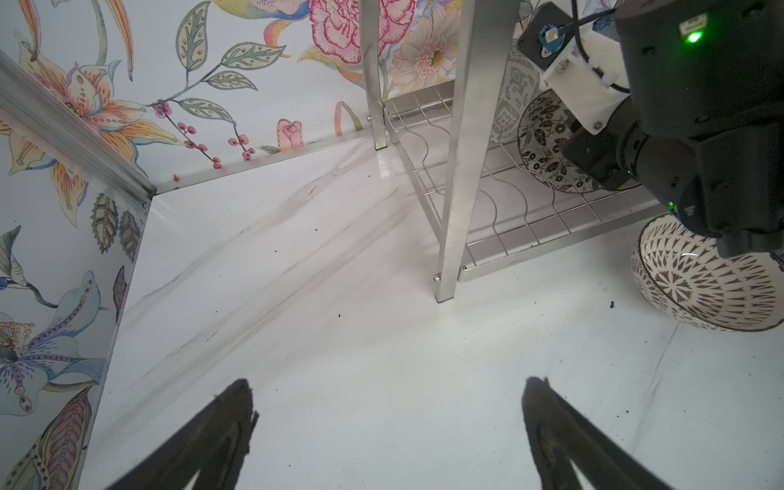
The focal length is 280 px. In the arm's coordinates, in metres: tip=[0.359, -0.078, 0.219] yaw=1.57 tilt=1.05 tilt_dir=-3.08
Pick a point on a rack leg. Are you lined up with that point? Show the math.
Rack leg: at (486, 23)
Where the gripper would land if lowered straight down: (409, 418)
Error right in the image ~ 0.045 m
Error up in the image ~ 0.109 m
Image right, in the arm's axes = (cos(yaw), sin(yaw)) = (cos(1.57), sin(1.57)) = (0.001, 1.000)
Image up, in the arm's axes = (-sin(yaw), cos(yaw)) = (-1.000, 0.001)
Move = error right * image right + error up * image up = 0.045 * (0.001, 1.000) + 0.109 * (-1.000, 0.001) = (-0.109, 0.045) m
New position = tip + move = (0.359, -0.078) + (-0.109, 0.045) = (0.250, -0.033) m
Distance to move = sqrt((-0.109)**2 + 0.045**2) = 0.118 m
Lined up (within 0.02 m)? 0.118 >= 0.02, so no
